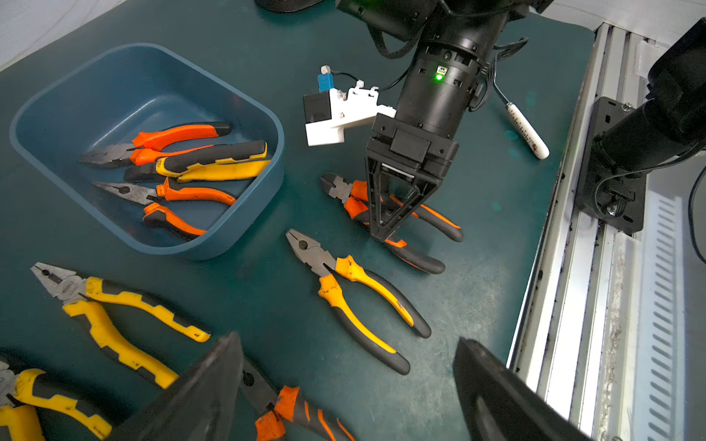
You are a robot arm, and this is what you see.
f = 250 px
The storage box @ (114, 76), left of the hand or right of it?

left

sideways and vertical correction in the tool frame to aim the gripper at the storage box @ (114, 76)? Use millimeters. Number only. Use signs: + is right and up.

-272, 92

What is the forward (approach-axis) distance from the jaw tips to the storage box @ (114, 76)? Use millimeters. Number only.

261

